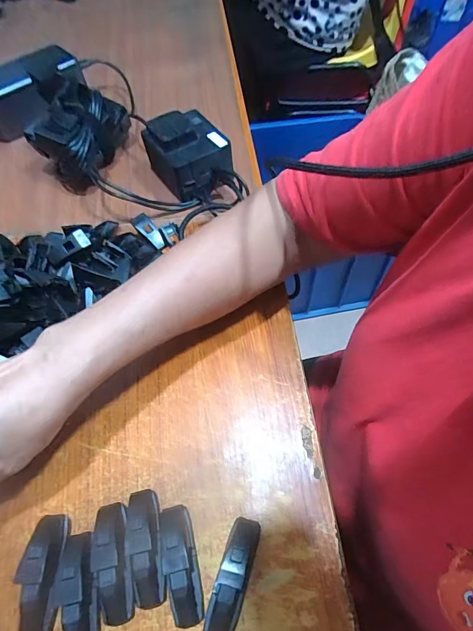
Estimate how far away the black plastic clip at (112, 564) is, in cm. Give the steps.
Endpoints: (105, 506), (116, 626)
True size: about 8.3 cm
Size in the image = sqrt((116 - 105)^2 + (626 - 506)^2) = 121 px
Focal length: about 370 px
Distance from the camera = focal length * true size / size in the image = 370 * 8.3 / 121 = 25.4 cm
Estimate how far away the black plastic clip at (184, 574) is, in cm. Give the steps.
Endpoints: (170, 507), (190, 628)
True size: about 8.5 cm
Size in the image = sqrt((190 - 170)^2 + (628 - 507)^2) = 123 px
Distance from the camera = focal length * true size / size in the image = 370 * 8.5 / 123 = 25.6 cm
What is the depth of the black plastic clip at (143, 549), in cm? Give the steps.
Endpoints: (140, 491), (148, 609)
True size: about 8.3 cm
Size in the image = sqrt((148 - 140)^2 + (609 - 491)^2) = 118 px
Distance from the camera = focal length * true size / size in the image = 370 * 8.3 / 118 = 26.0 cm
